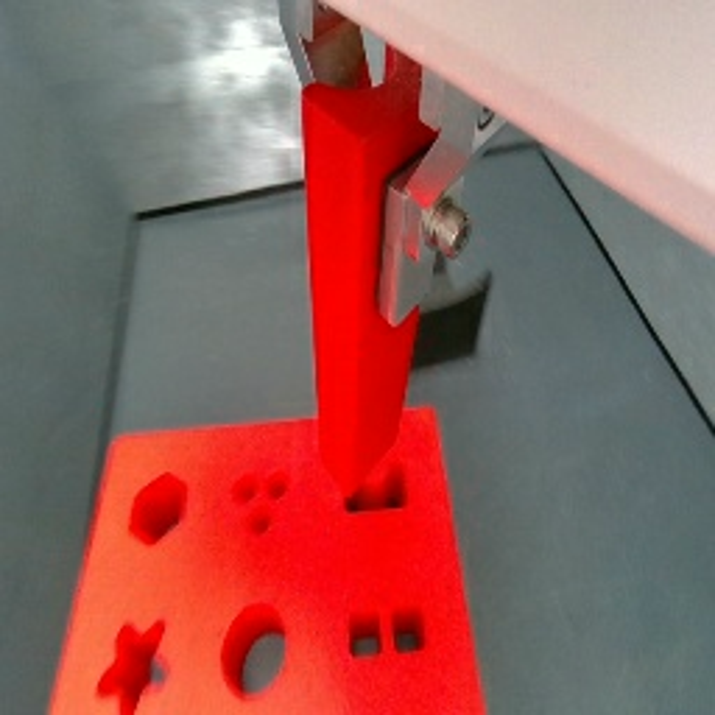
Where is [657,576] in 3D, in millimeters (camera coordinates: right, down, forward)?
(215, 113, 302)

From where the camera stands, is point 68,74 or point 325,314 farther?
point 68,74

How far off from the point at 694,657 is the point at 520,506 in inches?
4.73

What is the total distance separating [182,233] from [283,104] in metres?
0.160

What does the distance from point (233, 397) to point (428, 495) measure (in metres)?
0.186

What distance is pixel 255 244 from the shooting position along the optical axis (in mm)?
477

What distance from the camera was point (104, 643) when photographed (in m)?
0.244

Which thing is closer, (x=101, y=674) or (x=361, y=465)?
(x=361, y=465)

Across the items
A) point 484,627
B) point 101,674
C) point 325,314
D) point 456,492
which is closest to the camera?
point 325,314

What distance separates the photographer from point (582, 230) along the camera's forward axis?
47.5 centimetres

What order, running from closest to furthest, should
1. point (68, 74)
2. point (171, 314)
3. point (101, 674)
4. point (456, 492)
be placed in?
point (101, 674), point (456, 492), point (171, 314), point (68, 74)

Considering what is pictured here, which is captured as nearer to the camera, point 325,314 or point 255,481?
point 325,314

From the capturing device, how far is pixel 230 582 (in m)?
0.259

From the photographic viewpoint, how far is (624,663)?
0.278 metres

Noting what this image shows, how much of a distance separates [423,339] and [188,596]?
226mm

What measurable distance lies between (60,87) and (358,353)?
1.615 ft

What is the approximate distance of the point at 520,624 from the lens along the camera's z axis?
11.42 inches

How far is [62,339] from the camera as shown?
1.209 feet

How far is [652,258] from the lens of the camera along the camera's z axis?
1.366 ft

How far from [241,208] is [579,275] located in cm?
37.2

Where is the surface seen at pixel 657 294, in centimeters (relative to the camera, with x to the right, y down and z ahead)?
(28.8, -4.6, 40.4)

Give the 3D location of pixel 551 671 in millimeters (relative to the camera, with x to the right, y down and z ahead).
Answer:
(129, 149, 276)

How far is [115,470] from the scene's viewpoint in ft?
0.966
